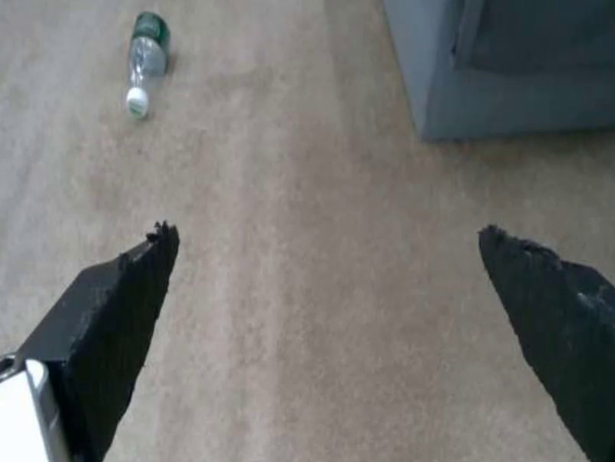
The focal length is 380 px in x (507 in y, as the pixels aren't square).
How far back from point (x=114, y=301) is point (x=209, y=23) along the optical axis in cm? 64.2 centimeters
Estimate how far from the lens point (x=268, y=234) is. Report lengths in cm. 47.1 centimeters
What is the depth value of point (x=591, y=227) in cm? 44.3 centimeters
Compare the depth of point (x=514, y=306) and point (x=340, y=150). Which is farther? Point (x=340, y=150)
Estimate the distance that separates point (x=600, y=88) and point (x=268, y=234). Report lengths in cm. 43.0 centimeters
What depth does the camera see point (x=600, y=88) at in cm? 46.5 centimeters
Give an estimate of the distance between point (x=209, y=23) and point (x=591, y=227). Report lengths in cm. 66.5 centimeters
